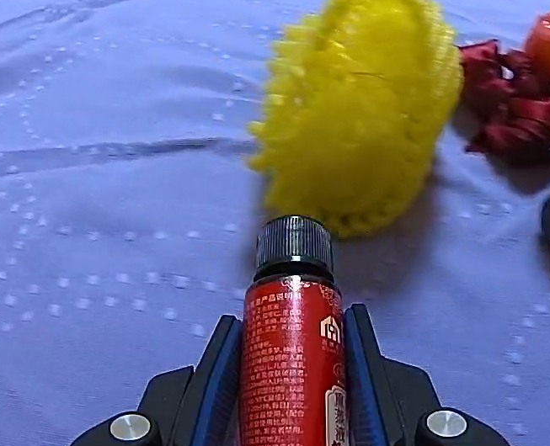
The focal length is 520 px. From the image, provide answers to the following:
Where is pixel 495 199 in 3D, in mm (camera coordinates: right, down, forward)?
(74, -8, 163)

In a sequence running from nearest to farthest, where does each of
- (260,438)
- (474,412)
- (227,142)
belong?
(260,438) < (474,412) < (227,142)

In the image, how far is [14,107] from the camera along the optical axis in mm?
213

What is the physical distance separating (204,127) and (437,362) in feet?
0.395

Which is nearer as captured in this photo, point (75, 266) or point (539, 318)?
point (539, 318)

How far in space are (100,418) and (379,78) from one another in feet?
0.369

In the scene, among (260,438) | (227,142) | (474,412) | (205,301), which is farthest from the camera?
(227,142)

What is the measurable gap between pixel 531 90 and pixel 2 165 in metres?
0.205

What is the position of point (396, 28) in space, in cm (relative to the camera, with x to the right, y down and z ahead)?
(3.0, -4.8, 11.8)

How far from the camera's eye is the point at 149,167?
0.592 ft

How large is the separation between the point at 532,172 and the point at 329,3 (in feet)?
0.329

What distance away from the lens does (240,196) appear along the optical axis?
0.557ft

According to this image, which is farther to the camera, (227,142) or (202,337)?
(227,142)

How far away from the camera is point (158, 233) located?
161 millimetres

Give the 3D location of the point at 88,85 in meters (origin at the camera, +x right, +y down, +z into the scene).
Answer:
(-0.085, -0.062, 0.218)

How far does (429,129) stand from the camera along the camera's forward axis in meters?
0.133

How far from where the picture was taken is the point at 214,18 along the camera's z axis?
0.251 metres

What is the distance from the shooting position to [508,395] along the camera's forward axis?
12.0 cm

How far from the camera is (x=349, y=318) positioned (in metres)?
0.111

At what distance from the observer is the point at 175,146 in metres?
0.187

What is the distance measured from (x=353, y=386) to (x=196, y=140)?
0.119 m

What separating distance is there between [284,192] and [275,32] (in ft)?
0.394

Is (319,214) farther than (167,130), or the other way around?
(167,130)
